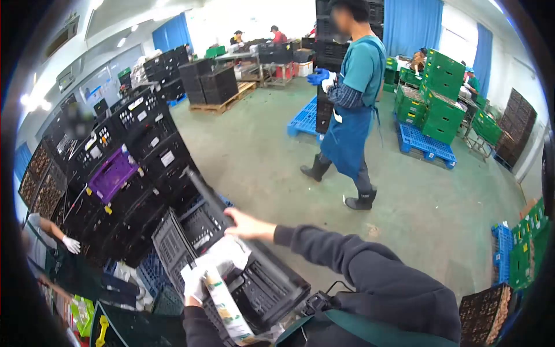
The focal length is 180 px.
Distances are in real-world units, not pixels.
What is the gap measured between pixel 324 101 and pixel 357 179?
0.934 m

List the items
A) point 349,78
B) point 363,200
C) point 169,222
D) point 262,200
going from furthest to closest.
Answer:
1. point 262,200
2. point 363,200
3. point 349,78
4. point 169,222

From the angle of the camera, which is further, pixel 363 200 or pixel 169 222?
pixel 363 200

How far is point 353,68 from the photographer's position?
63.5 centimetres

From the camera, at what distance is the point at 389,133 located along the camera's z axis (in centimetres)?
202.7

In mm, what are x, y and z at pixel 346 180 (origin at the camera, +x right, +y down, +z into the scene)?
(598, 57, 1696)

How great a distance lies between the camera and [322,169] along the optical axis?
5.067 feet

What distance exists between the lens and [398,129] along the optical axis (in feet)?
6.294

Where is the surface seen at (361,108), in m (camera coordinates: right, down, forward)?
(0.409, -0.356, 0.850)

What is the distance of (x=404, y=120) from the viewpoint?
6.139 ft

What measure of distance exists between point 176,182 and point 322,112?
1.514 metres

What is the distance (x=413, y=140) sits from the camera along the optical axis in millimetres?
1715

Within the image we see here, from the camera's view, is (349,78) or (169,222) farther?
(349,78)

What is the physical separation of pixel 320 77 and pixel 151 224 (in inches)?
66.01

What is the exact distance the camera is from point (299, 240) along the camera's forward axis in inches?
14.76

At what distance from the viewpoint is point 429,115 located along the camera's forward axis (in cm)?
157.8

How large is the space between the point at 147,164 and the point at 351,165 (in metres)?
1.393

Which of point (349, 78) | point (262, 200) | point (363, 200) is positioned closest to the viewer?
point (349, 78)

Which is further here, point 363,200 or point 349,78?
point 363,200

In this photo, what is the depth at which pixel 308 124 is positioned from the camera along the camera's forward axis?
6.628 feet

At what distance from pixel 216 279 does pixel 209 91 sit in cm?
270.8

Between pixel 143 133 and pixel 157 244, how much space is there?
0.739 meters

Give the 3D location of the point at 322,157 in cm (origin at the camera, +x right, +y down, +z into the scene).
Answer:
(30.3, -14.7, 146.1)
